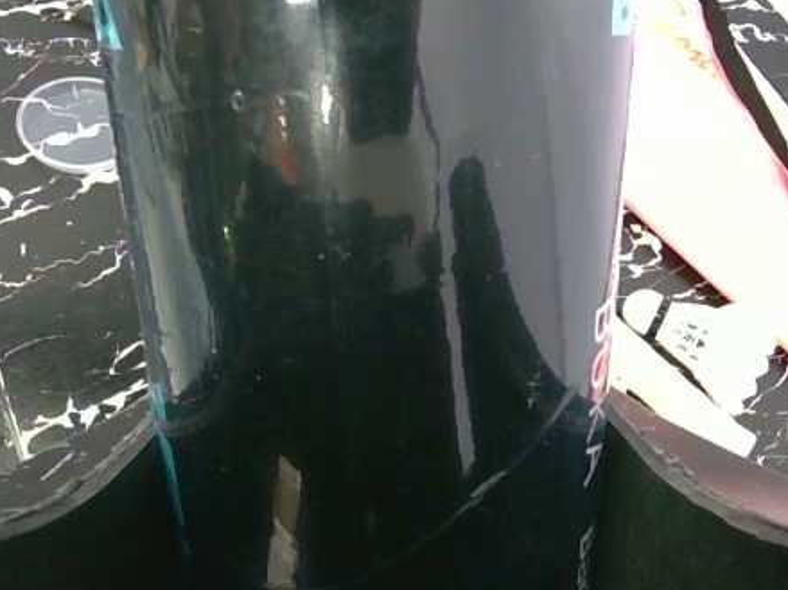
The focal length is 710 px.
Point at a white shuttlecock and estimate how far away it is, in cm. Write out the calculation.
Position in the image: (722, 345)
Endpoints: (678, 362), (730, 303)
Size in pixels = sqrt((730 - 678)**2 + (362 - 303)**2) = 79 px
True size ~ 4.6 cm
Distance = focal length * true size / size in pixels = 710 * 4.6 / 79 = 41.3 cm
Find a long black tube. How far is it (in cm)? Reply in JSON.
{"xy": [367, 49], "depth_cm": 6.4}
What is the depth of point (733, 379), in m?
0.384
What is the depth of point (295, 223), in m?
0.070
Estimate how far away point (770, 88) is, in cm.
56.1
